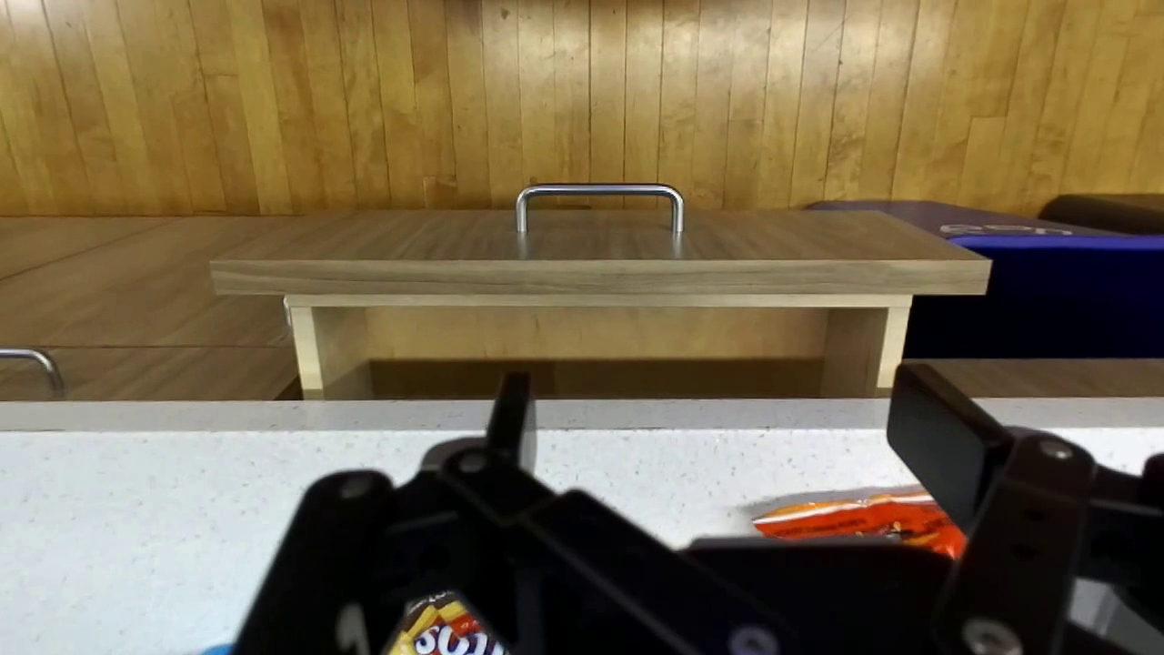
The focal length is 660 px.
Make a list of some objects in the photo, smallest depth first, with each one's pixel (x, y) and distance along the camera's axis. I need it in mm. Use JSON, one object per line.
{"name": "orange snack bag", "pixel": [914, 518], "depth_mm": 338}
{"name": "wooden drawer", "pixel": [1113, 377], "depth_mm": 467}
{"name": "wooden drawer", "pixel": [114, 373], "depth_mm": 495}
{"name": "blue object", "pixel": [1055, 290], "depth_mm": 706}

